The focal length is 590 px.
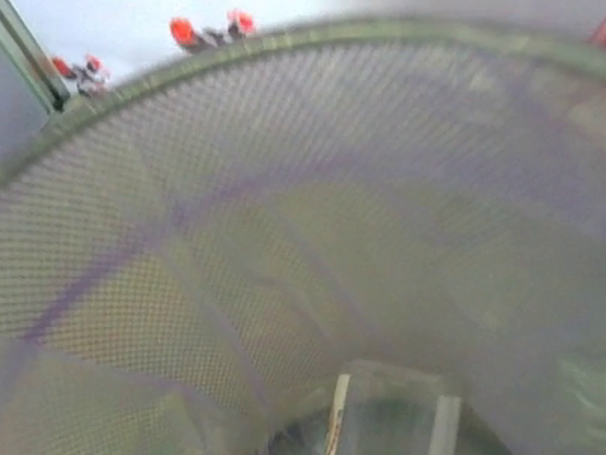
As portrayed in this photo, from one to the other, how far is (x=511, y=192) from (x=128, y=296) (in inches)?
5.57

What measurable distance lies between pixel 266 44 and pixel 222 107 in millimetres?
24

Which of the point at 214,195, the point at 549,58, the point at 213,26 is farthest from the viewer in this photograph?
the point at 213,26

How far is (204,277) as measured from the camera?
0.23 m

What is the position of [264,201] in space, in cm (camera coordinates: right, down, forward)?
(-1.5, -1.0, 22.2)

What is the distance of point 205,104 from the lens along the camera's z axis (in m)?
0.19

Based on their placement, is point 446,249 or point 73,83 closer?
point 446,249

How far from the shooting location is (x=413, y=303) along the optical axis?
25.4 centimetres

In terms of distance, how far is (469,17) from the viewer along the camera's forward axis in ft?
1.24

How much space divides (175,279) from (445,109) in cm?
11.6

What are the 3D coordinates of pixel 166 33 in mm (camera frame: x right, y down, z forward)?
(-124, -175, 541)

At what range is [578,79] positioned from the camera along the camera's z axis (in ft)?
0.54

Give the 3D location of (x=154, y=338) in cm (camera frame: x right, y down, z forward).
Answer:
(-6.0, 4.5, 23.3)

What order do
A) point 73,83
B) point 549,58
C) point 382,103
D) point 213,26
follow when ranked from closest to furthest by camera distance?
1. point 549,58
2. point 382,103
3. point 213,26
4. point 73,83

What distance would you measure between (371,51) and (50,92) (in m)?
0.64

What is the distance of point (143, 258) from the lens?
21.6 centimetres

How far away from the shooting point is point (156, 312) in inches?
8.98

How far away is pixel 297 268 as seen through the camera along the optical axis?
0.24 meters

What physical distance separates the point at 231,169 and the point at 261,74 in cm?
3.6

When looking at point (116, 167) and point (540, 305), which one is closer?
point (116, 167)

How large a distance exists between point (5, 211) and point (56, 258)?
23mm

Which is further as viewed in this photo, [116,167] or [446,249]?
[446,249]

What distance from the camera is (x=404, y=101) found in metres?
0.19
